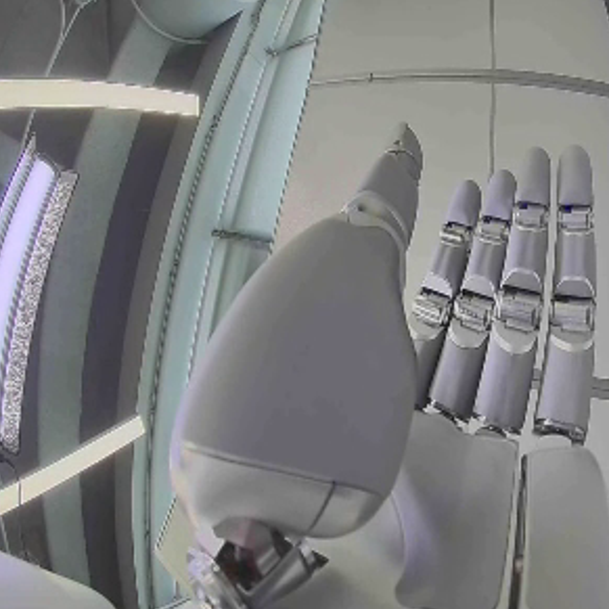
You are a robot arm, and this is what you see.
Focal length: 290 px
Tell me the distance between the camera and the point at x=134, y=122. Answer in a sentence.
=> The point at x=134, y=122 lies at roughly 155 centimeters from the camera.
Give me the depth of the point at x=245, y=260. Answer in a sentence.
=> The camera sees the point at x=245, y=260 at a depth of 185 centimeters.
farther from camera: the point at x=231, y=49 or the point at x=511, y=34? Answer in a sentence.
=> Comparing how far the point at x=231, y=49 and the point at x=511, y=34 are from the camera, the farther is the point at x=231, y=49.
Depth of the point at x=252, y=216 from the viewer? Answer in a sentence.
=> Relative to the camera, the point at x=252, y=216 sits at a depth of 185 centimeters.
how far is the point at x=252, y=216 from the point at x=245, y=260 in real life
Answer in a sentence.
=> From the point at x=245, y=260 to the point at x=252, y=216 it is 24 centimeters.
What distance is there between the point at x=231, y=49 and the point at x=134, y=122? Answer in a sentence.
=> The actual distance between the point at x=231, y=49 and the point at x=134, y=122 is close to 75 centimeters.
